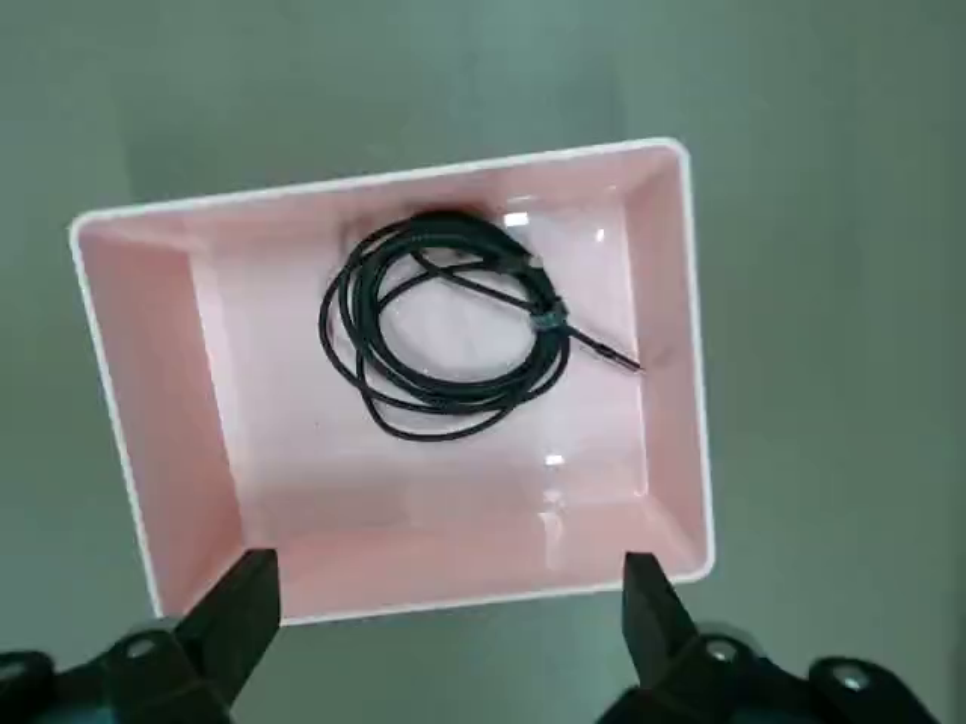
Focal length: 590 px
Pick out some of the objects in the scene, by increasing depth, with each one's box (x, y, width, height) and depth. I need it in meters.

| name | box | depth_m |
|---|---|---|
| coiled black cable | [318, 211, 322, 231] | 0.384 |
| pink plastic tray | [71, 139, 643, 484] | 0.419 |

